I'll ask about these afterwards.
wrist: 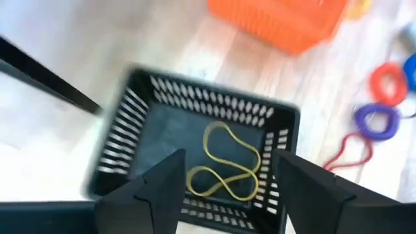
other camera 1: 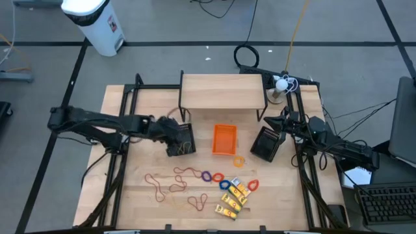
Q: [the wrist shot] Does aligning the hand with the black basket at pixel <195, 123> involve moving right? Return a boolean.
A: False
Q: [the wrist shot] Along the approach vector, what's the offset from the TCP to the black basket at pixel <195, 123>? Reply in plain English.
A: Ignoring sideways offset, the black basket at pixel <195, 123> is ahead of the fingertips along the gripper's pointing direction by 121mm.
